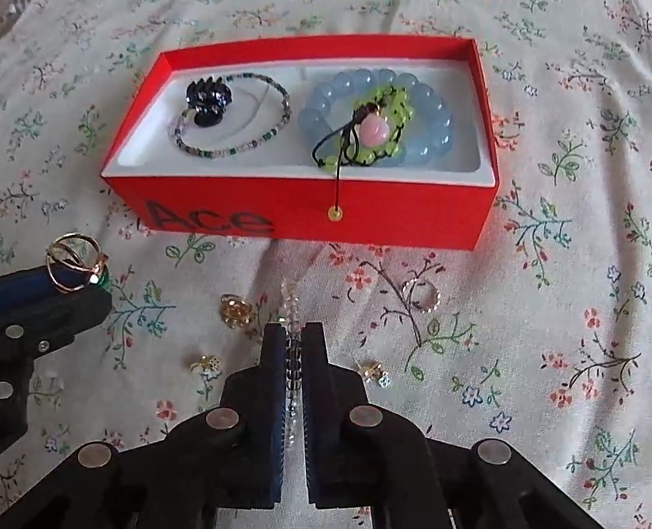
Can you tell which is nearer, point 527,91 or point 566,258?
point 566,258

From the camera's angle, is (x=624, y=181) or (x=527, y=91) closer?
(x=624, y=181)

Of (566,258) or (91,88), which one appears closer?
(566,258)

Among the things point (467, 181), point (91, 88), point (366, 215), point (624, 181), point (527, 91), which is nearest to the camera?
point (467, 181)

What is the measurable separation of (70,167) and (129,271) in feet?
0.357

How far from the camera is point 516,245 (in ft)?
0.620

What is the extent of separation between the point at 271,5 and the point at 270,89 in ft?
0.626

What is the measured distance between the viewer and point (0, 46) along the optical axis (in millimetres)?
379

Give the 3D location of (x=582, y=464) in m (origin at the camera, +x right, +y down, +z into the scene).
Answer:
(0.118, 0.093, 0.146)

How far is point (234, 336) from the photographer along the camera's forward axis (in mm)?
194

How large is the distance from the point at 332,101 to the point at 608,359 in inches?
7.29

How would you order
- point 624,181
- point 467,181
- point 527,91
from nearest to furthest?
1. point 467,181
2. point 624,181
3. point 527,91

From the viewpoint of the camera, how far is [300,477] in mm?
155

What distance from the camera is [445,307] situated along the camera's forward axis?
0.603 feet

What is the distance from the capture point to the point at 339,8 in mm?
305

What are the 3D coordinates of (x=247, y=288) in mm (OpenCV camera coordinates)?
(-39, 12, 205)

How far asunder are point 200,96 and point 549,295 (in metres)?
0.199

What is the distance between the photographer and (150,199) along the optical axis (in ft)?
0.619

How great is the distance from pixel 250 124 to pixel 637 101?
26.5 cm

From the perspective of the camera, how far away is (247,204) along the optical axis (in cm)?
18.1

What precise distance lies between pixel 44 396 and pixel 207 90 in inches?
7.47

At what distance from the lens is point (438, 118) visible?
0.539ft

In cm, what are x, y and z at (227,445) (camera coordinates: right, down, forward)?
(-1.8, 3.4, 7.1)
